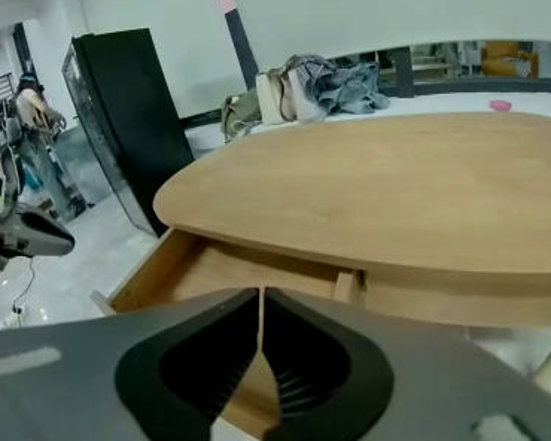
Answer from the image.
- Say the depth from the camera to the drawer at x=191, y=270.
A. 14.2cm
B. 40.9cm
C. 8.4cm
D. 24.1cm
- B
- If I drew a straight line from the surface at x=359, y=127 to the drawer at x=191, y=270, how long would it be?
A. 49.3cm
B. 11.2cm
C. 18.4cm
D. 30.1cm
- A
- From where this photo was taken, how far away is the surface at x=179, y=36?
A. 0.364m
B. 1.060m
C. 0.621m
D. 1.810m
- B
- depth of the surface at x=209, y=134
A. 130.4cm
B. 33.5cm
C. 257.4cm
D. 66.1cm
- A
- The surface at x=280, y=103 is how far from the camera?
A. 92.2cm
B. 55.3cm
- A
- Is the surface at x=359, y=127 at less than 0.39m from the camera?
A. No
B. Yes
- A
